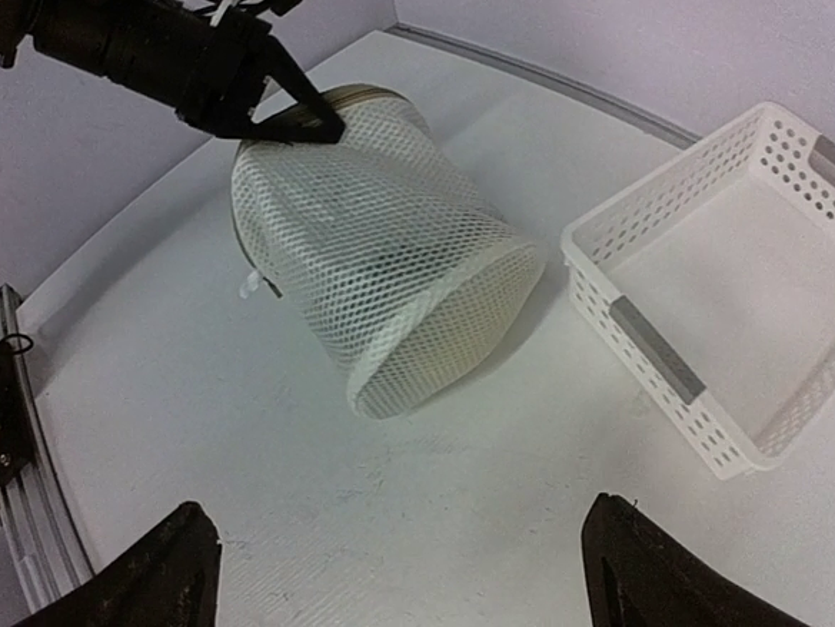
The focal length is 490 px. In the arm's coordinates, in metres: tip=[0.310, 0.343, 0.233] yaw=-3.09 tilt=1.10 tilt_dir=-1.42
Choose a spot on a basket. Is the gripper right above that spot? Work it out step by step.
Basket: pixel (719, 275)
Going straight down, the gripper lands at: (478, 576)
Gap right in the picture ≈ 0.232 m
Gap up in the picture ≈ 0.205 m
Picture right, in the arm's axes = (cos(yaw), sin(yaw)) = (cos(-3.09), sin(-3.09)) = (-0.999, -0.052)
Picture up, in the arm's axes = (-sin(yaw), cos(yaw)) = (0.052, -0.999)
Move = gap right × picture right + gap up × picture up = 0.232 × (-0.999, -0.052) + 0.205 × (0.052, -0.999) = (-0.221, -0.217) m
Goal = tip + move = (0.310, 0.343) + (-0.221, -0.217) = (0.089, 0.126) m
Distance to move = √((-0.221)² + (-0.217)²) = 0.310 m
Lined up (within 0.02 m)? 0.310 ≥ 0.02, so no
